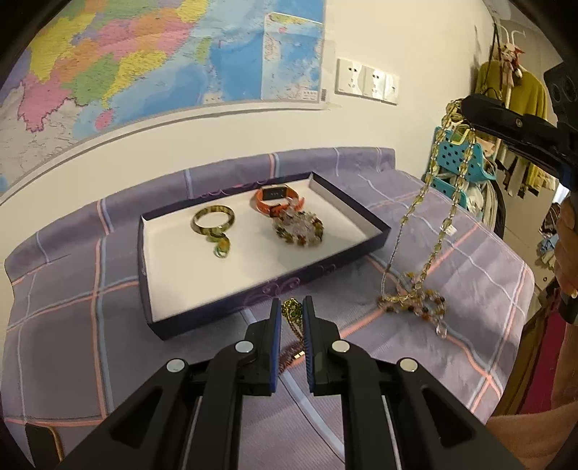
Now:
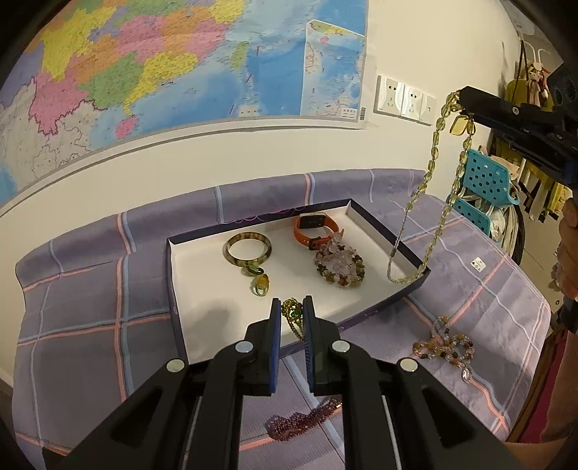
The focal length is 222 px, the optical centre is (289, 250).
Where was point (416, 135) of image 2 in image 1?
[381, 114]
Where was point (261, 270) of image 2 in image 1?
[223, 234]
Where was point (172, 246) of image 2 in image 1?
[145, 222]
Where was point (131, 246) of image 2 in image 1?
[109, 228]
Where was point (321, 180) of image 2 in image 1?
[287, 159]
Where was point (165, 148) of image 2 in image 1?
[139, 136]
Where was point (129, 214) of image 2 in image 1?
[107, 200]
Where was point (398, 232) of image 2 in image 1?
[362, 200]
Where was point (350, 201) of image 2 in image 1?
[312, 174]
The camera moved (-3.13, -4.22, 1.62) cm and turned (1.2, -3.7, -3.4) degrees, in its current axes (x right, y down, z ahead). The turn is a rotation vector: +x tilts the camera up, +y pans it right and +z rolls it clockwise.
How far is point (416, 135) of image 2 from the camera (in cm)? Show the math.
In image 1: (381, 114)
Lens distortion: too large to triangulate
Depth ≈ 47.2 cm
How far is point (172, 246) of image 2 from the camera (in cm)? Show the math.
In image 1: (145, 222)
Lens distortion: too large to triangulate
Depth ≈ 27.0 cm
